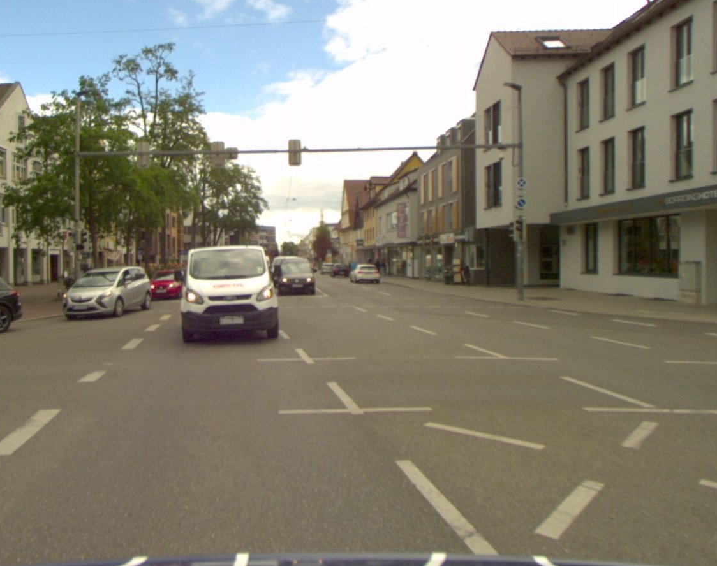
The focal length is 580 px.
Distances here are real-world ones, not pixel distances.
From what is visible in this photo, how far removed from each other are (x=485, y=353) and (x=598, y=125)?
66.1ft

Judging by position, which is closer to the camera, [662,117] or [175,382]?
[175,382]

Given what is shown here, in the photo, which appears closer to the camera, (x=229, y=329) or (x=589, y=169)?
(x=229, y=329)

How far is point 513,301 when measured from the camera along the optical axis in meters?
26.6

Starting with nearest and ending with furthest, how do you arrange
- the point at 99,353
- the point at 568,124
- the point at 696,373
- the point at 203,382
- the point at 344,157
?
the point at 203,382
the point at 696,373
the point at 99,353
the point at 344,157
the point at 568,124

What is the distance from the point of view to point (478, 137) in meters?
35.3

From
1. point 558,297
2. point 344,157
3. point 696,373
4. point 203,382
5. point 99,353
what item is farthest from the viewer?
point 558,297

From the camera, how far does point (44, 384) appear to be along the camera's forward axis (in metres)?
7.85

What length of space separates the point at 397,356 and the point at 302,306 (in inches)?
508

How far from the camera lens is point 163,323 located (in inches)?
639

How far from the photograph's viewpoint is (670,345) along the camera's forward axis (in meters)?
13.7

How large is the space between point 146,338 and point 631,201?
20.7 metres

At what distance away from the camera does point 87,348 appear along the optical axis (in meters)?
11.4

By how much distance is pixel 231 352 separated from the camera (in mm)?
10795

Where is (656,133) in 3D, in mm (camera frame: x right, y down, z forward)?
(10620, -5619, 24203)

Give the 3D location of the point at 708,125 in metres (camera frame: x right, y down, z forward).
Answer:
(10.91, -5.18, 21.46)

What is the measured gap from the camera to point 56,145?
2391cm

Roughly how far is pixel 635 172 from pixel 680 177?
2.64 metres

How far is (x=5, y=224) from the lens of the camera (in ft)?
123

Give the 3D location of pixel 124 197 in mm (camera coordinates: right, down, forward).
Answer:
(-10909, -3893, 24894)

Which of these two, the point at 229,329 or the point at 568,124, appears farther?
the point at 568,124

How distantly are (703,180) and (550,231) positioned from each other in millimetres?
14645

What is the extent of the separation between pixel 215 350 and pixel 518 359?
5443mm
